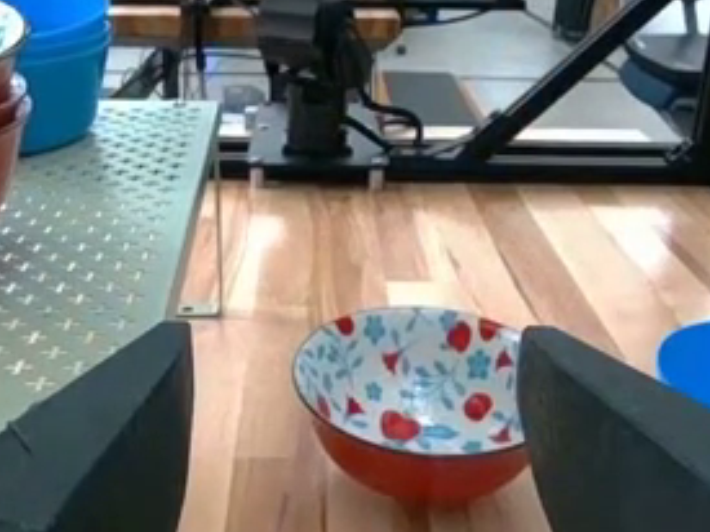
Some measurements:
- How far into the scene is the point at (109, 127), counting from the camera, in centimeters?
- 43.0 cm or so.
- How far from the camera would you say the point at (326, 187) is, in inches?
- Roughly 29.8 in.
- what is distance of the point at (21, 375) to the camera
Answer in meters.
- Looks like 0.219 m.
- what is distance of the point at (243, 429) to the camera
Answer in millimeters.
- Around 429 mm.
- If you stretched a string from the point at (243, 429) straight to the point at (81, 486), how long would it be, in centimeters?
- Around 37.3 cm, point to point.
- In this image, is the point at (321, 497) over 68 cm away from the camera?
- no
